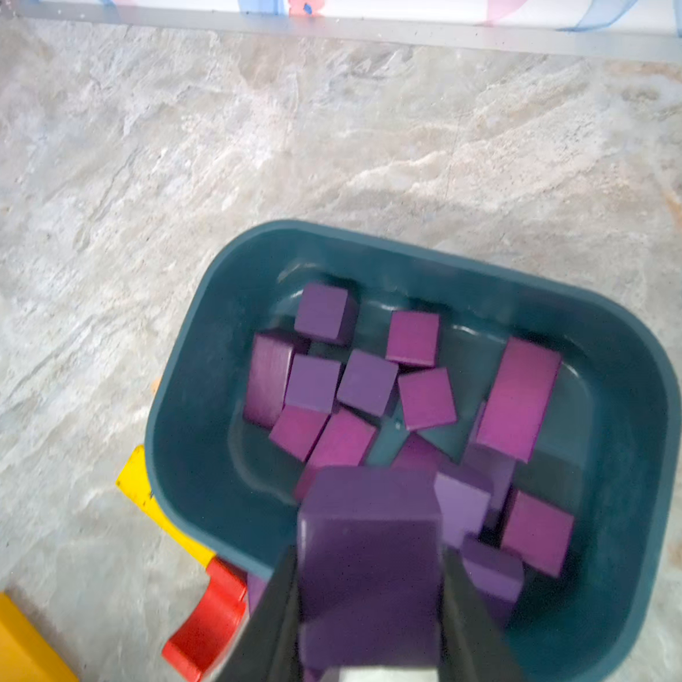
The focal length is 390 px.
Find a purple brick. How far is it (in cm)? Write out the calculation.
Position in the image: (371, 517)
Endpoints: (298, 568), (440, 568)
Span in pixels = 440 - 298 = 142 px
Real span ≈ 2.9 cm
Depth = focal length · real span / span in pixels = 390 · 2.9 / 142 = 8.0 cm
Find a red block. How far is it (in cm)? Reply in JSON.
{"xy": [194, 650], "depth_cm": 21.8}
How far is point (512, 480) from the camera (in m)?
0.21
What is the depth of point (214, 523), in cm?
20.1
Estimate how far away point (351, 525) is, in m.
0.08
